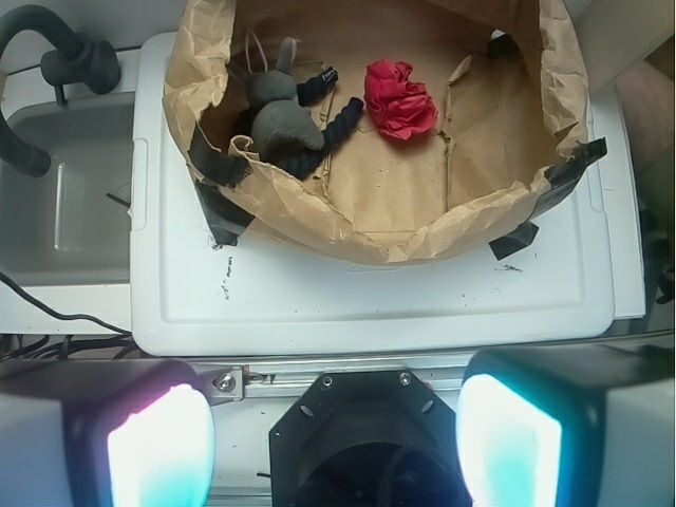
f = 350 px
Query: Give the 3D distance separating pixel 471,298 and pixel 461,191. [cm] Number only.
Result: 8.7
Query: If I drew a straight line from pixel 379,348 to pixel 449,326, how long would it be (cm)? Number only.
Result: 5.8
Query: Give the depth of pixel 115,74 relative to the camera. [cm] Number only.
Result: 30.7
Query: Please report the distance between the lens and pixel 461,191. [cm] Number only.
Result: 28.1
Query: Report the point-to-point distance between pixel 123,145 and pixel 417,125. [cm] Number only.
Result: 26.5
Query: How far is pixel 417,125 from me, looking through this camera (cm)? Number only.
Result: 27.0
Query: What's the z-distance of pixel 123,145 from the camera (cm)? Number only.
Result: 31.6
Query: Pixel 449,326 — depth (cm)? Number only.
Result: 27.6
